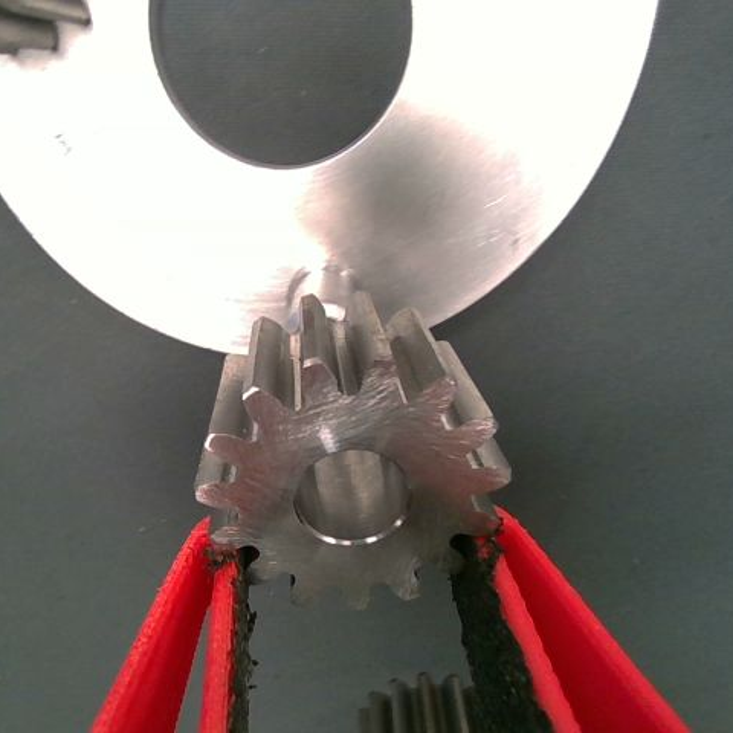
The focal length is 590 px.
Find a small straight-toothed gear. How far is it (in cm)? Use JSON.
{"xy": [374, 439], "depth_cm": 7.2}
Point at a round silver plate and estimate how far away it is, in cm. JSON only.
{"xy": [199, 240], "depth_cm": 12.8}
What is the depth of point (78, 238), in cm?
12.8
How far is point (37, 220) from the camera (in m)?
0.127
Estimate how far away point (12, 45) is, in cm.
10.0
